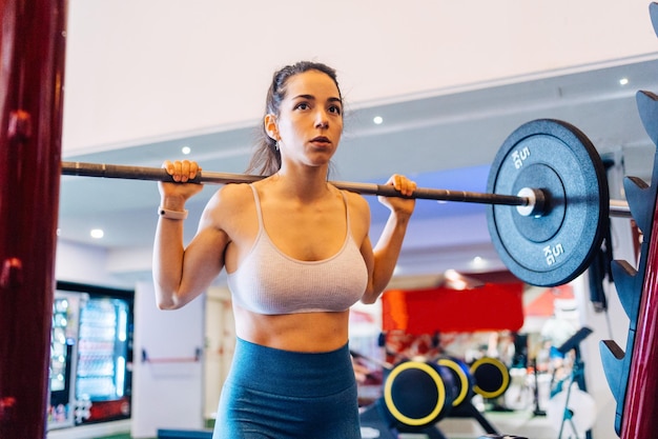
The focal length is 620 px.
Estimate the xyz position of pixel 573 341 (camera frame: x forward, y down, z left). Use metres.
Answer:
(4.87, 0.96, -1.92)

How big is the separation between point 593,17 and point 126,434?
27.8ft

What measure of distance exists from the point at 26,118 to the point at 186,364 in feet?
29.9

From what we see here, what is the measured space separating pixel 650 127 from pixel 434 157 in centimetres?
359

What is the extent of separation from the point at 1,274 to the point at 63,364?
8.76 m

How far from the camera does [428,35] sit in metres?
3.39

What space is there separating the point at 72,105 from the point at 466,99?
272 cm

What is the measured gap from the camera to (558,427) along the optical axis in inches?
214

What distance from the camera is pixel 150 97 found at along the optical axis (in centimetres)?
412

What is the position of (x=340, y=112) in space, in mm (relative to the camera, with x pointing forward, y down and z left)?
(1482, -257, -26)

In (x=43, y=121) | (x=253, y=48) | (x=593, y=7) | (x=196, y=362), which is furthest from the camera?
(x=196, y=362)

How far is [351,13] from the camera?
11.8 feet

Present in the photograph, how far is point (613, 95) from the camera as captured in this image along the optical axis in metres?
3.45

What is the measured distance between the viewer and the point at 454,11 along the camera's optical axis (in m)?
3.35

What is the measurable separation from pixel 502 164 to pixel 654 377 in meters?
1.61

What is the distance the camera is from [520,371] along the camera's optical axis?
8836mm

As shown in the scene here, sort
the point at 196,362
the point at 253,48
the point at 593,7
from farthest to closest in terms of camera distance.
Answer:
the point at 196,362 → the point at 253,48 → the point at 593,7

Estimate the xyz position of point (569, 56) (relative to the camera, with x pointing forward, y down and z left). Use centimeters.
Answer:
(311, -82, -121)

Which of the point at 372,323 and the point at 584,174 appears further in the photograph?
the point at 372,323

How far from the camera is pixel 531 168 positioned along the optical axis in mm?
2105

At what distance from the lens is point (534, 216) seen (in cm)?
207

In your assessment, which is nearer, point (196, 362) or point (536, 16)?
point (536, 16)

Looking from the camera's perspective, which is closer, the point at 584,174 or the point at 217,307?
the point at 584,174
